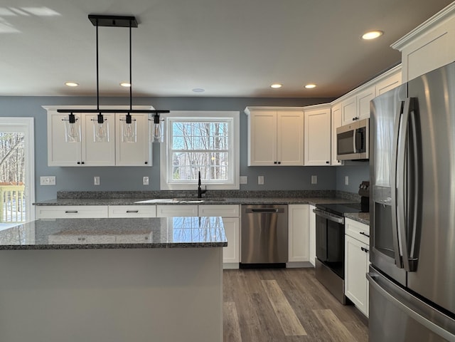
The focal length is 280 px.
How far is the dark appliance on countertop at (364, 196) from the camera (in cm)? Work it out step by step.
Edges: (364, 180), (363, 212)
Physical size ≈ 32.9 cm
Size in pixels = √((364 - 363)² + (212 - 180)²) = 32 px
Distance from the camera = focal length · physical size / size in pixels = 280 · 32.9 / 32 = 287.9 cm
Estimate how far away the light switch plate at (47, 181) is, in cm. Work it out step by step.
Edges: (39, 180), (55, 180)
Physical size ≈ 24.2 cm
Size in pixels = 55 - 39 = 16 px
Distance from the camera = focal length · physical size / size in pixels = 280 · 24.2 / 16 = 423.5 cm
